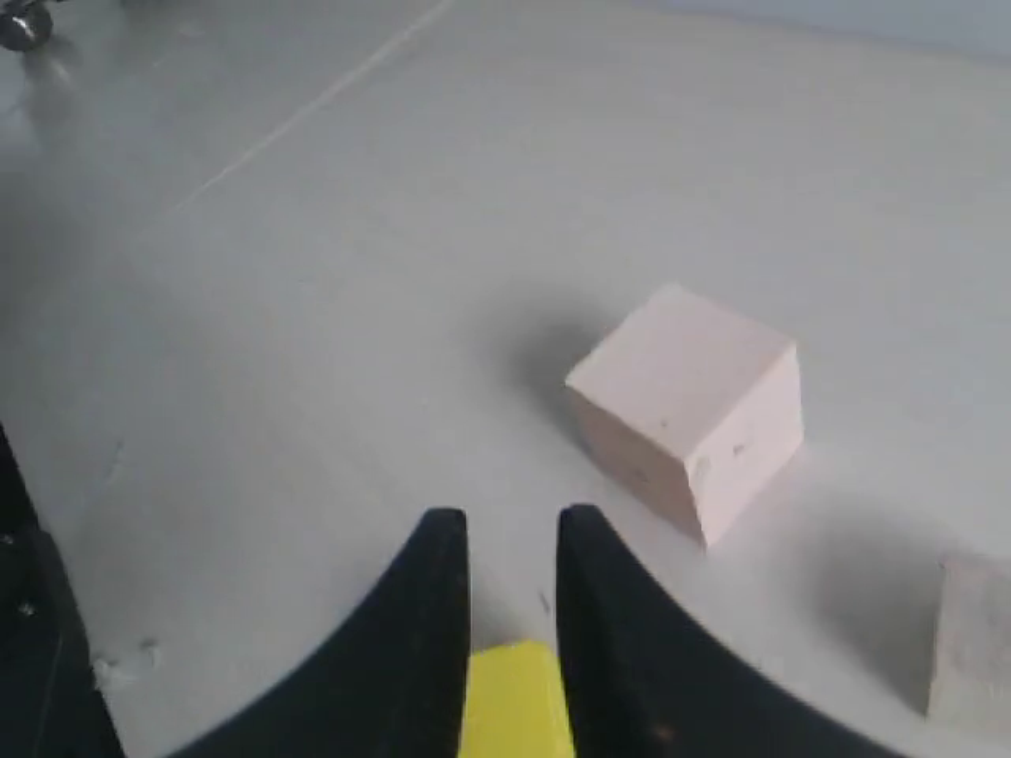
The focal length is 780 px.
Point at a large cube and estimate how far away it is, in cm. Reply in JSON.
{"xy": [686, 406], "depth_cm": 36.6}
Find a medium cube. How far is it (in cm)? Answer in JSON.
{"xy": [970, 638], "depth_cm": 29.7}
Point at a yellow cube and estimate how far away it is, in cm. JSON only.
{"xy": [511, 703], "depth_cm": 32.5}
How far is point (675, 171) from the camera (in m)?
0.608
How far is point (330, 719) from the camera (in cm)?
6.6
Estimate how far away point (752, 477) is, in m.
0.400
